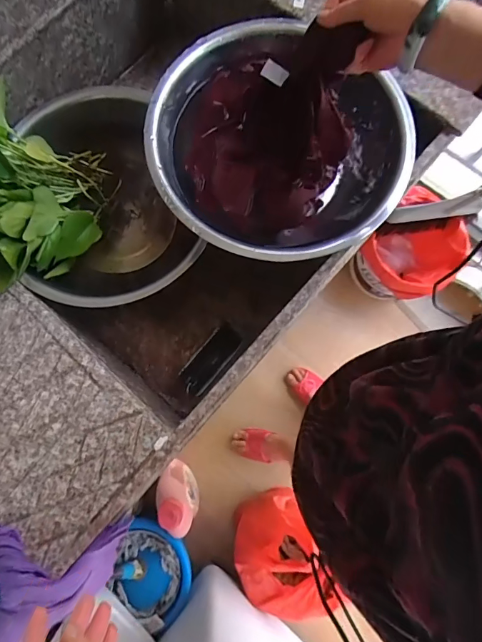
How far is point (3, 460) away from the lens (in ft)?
1.718

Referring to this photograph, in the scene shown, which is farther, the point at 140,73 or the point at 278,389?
the point at 278,389

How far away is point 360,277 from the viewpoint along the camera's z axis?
127.4 centimetres

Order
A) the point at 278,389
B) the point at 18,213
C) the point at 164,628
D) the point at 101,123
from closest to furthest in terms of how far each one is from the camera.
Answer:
the point at 18,213, the point at 101,123, the point at 164,628, the point at 278,389

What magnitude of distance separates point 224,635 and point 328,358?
77.3cm

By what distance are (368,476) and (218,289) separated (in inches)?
14.90

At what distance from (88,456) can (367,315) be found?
3.409 feet

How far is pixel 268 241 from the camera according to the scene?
60.7cm

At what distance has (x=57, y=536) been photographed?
490mm

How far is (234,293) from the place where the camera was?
725 millimetres

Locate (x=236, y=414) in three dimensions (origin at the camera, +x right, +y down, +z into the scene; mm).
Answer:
(-19, 271, 1224)

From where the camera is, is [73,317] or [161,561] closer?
[73,317]

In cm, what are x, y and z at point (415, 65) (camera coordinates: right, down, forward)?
(16.8, -24.8, 39.1)

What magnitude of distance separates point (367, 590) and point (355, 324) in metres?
0.938

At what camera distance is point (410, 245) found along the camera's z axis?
3.891 feet

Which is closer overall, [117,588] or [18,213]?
[18,213]

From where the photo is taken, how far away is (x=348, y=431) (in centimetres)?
59.1

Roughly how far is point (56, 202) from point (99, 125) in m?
0.166

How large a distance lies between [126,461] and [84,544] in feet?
0.330

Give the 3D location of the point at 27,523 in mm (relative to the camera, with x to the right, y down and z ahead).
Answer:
(-263, 247, 499)

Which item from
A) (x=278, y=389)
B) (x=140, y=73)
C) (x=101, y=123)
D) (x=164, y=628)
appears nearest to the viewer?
(x=101, y=123)

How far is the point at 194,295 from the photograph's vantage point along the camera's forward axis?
727 mm

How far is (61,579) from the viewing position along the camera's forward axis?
0.477m
